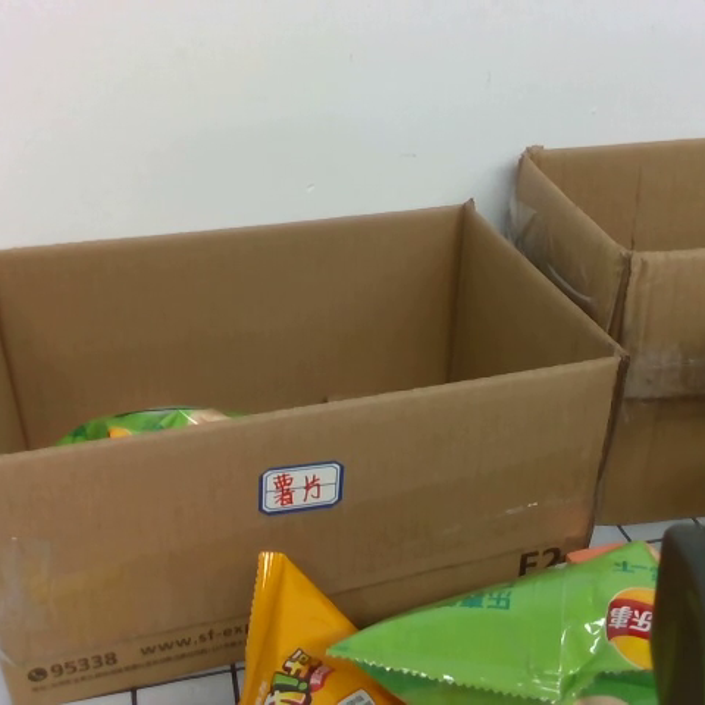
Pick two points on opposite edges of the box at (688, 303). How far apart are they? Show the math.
Physical span: about 25.4 cm
Endpoints: (680, 141), (700, 515)
Span in the image = sqrt((700 - 680)^2 + (515 - 141)^2) = 375 px
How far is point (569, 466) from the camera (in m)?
0.46
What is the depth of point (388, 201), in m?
0.60
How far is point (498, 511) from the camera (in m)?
0.46
